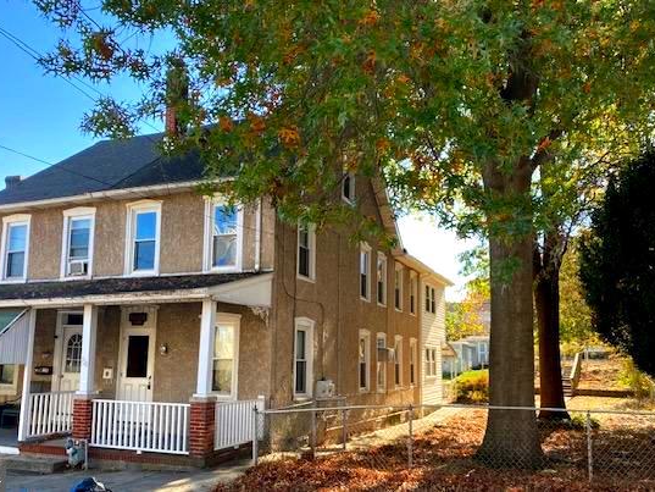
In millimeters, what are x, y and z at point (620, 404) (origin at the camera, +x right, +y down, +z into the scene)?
(12179, 6601, 27184)

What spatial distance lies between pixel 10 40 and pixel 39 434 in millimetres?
7865

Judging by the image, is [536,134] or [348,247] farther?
[348,247]

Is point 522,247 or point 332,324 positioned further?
point 332,324

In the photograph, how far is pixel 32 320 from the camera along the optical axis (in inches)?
548

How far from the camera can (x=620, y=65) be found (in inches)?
391

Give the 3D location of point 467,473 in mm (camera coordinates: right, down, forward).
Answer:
(2242, 3630, 10375)

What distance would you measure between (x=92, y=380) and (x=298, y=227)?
18.3 feet

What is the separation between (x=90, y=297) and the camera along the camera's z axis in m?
12.8

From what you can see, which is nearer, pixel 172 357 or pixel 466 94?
pixel 466 94

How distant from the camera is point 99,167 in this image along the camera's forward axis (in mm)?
17959

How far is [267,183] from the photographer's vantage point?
959 centimetres

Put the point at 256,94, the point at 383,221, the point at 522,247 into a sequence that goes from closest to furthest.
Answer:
the point at 256,94 < the point at 522,247 < the point at 383,221

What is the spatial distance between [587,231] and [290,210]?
34.9 feet

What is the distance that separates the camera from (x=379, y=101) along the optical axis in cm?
854

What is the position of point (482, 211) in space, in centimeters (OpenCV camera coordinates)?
(201, -44, 841)

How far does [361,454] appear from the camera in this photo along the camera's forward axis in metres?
12.7

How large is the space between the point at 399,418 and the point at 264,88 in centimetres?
1665

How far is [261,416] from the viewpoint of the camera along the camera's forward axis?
1347 centimetres

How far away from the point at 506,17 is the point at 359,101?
1.99 m

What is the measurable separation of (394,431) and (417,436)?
9.16 ft

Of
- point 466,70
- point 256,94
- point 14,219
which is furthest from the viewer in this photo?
point 14,219

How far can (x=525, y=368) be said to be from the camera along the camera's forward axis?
37.9ft
